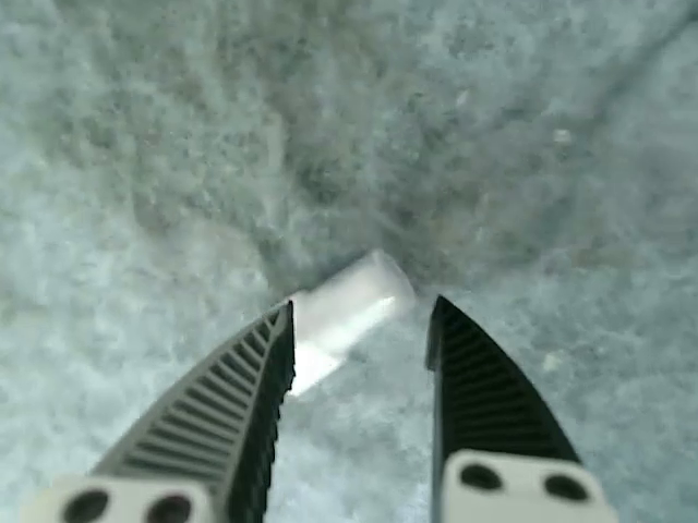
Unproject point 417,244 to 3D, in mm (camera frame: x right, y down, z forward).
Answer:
(20, -6, 139)

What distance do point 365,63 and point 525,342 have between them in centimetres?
9.3

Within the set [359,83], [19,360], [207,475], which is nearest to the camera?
[207,475]

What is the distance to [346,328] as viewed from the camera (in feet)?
0.46

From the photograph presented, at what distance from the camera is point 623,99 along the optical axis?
0.404 ft

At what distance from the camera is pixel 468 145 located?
128 millimetres

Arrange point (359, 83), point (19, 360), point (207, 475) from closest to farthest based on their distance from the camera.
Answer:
point (207, 475), point (359, 83), point (19, 360)

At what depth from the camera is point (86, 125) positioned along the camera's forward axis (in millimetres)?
128

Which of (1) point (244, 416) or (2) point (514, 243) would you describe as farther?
(2) point (514, 243)

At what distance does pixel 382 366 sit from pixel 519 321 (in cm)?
4.4

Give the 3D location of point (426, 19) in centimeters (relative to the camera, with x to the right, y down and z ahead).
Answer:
(1.9, -5.8, 11.7)

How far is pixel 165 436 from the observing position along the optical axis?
0.09m

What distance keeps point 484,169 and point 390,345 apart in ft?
0.19

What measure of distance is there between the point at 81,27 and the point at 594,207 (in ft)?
0.46

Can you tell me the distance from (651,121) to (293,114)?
0.297 feet

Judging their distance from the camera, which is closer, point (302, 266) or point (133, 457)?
point (133, 457)

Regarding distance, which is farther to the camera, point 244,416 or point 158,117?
point 158,117

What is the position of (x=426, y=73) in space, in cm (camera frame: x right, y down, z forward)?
(2.0, -4.7, 12.1)

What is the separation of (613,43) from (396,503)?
0.16 m

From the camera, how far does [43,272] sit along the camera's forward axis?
14.4cm

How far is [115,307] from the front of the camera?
5.82 inches

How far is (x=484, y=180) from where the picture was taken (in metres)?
0.13

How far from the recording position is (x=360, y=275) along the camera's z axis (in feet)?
0.45
